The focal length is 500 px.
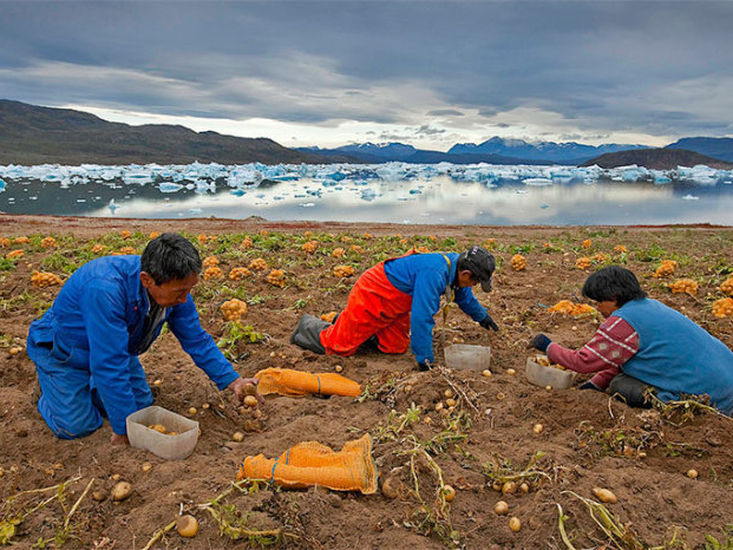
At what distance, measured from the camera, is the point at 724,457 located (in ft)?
10.9

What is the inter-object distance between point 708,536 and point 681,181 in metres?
80.5

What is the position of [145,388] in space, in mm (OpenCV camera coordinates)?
(-1799, 928, 4096)

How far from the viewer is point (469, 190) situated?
5574 cm

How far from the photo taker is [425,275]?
15.5ft

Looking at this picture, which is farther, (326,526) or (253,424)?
(253,424)

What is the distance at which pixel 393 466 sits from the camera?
3.19 metres

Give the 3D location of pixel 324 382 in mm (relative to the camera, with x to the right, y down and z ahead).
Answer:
(-382, 971, 4513)

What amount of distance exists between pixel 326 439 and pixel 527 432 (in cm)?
152

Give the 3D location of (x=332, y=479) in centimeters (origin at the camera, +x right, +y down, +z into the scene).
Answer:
(-20, 119, 293)

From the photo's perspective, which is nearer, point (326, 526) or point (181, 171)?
point (326, 526)

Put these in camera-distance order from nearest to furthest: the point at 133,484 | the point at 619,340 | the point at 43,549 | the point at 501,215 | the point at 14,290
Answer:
the point at 43,549
the point at 133,484
the point at 619,340
the point at 14,290
the point at 501,215

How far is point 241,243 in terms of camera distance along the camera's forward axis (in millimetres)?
10916

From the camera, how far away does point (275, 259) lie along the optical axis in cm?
950

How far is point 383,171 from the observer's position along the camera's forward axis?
74116 millimetres

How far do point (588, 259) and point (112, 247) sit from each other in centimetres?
957

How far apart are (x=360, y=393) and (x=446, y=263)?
57.3 inches

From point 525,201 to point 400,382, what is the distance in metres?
42.3

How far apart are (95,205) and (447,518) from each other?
124ft

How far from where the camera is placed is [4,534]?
2.67 metres

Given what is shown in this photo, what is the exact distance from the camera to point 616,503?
2726 millimetres

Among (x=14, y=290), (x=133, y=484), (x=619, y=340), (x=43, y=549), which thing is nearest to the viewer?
(x=43, y=549)
